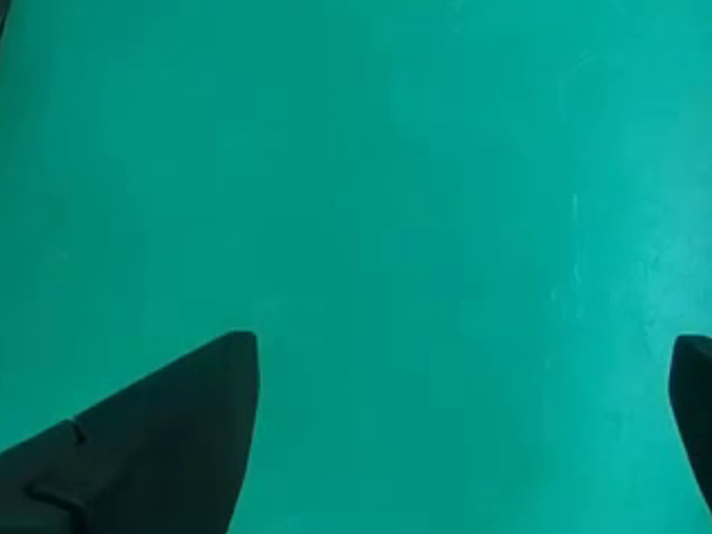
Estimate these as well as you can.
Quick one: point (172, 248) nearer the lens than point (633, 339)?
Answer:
no
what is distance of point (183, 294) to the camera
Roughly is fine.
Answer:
45 cm
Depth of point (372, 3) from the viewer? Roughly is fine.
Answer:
45 cm
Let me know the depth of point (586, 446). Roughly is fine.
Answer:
39 cm
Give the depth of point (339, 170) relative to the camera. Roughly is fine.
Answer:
44 cm
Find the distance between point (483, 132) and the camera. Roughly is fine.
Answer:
42 cm
